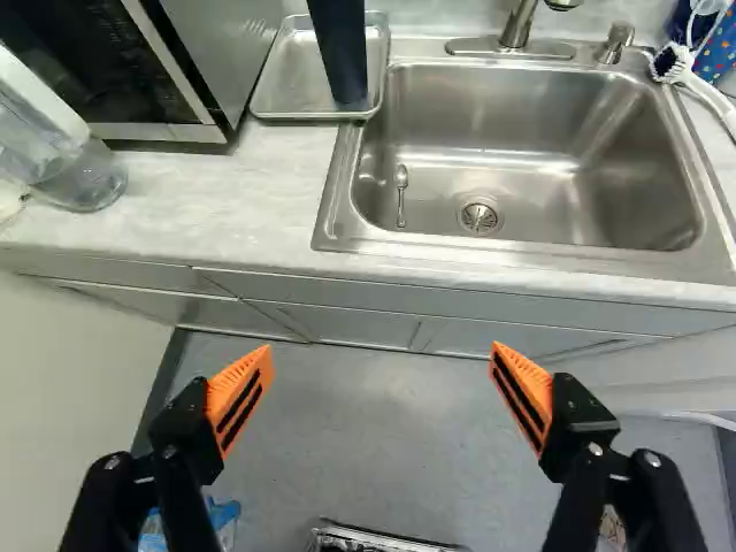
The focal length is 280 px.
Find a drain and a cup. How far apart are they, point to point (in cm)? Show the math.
Drain: at (478, 214), depth ≈ 64.0 cm
Cup: at (337, 52), depth ≈ 41.5 cm
Difference across the image ≈ 35.0 cm
Depth difference = 64.0 - 41.5 = 22.5 cm
Distance = √(difference across the image² + depth difference²) = √(35.0² + 22.5²) = 41.6 cm
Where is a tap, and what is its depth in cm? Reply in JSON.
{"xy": [521, 22], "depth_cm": 48.6}
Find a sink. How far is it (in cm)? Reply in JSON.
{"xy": [530, 138], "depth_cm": 63.3}
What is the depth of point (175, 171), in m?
0.48
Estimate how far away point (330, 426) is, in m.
1.00
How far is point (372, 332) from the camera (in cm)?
77.1
